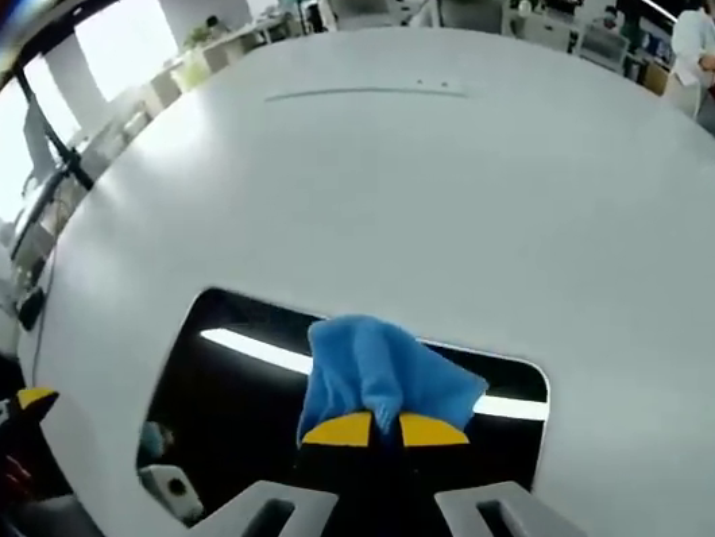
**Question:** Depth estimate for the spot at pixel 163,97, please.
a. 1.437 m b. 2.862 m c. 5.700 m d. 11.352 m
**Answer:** b

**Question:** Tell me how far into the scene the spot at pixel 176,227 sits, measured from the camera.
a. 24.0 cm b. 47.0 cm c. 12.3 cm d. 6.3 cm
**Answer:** a

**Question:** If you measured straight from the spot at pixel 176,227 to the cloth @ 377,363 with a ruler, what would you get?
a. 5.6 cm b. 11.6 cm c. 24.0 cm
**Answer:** c

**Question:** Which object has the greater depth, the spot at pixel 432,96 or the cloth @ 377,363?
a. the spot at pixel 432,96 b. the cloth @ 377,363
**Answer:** a

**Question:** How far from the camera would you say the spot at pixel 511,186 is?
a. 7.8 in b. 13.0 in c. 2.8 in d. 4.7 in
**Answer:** a

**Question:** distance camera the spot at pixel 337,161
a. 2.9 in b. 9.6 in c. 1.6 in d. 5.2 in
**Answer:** b

